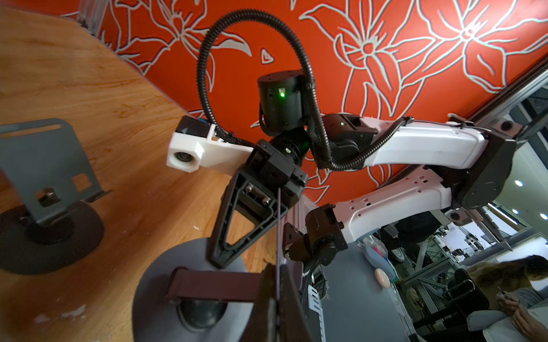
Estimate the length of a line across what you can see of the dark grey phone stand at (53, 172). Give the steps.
Actual size ≈ 14.5 cm
Edge pixels: (53, 118), (53, 270)
Apparent size = 270 − 118 = 152 px
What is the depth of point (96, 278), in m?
0.213
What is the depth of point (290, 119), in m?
0.233
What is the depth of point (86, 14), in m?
0.537
